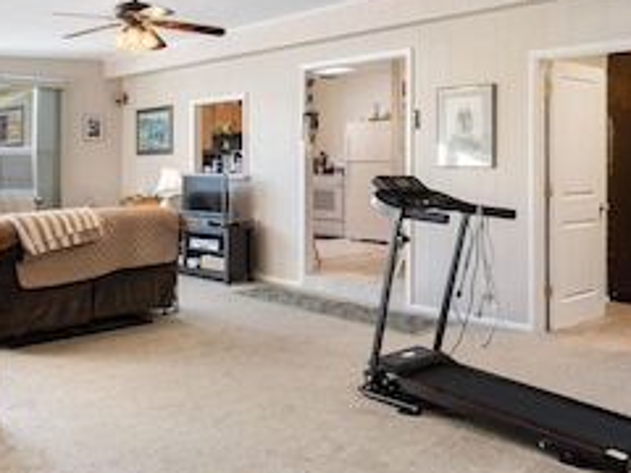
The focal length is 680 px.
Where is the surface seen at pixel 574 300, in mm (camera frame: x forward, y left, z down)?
(5391, -1795, 438)

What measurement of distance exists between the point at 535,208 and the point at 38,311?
348cm

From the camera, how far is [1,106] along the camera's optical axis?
7554 millimetres

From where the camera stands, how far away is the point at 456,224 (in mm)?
5371

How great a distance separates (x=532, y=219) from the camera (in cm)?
508

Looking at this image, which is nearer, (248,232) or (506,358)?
(506,358)

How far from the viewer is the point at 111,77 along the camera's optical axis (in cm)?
821

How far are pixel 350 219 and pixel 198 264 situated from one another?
3.30 metres

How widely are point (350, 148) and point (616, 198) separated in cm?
428

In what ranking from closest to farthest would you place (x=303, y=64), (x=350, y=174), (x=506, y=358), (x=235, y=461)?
1. (x=235, y=461)
2. (x=506, y=358)
3. (x=303, y=64)
4. (x=350, y=174)

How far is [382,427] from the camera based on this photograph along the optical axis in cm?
329

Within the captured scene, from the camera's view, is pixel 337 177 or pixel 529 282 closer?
pixel 529 282

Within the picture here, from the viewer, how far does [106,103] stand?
325 inches

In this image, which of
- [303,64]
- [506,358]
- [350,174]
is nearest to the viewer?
[506,358]

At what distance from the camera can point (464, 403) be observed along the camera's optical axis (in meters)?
3.38

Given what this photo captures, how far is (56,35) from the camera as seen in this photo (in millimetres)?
6271

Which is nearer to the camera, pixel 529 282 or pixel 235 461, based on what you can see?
pixel 235 461

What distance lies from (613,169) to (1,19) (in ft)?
17.9

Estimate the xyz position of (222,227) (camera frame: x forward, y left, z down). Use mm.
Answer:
(6848, 992, -108)

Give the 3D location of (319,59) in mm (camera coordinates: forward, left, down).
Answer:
(6208, 13, -1627)

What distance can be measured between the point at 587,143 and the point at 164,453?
399 cm

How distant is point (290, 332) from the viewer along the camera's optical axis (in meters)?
4.96

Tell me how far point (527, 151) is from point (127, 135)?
5088 mm
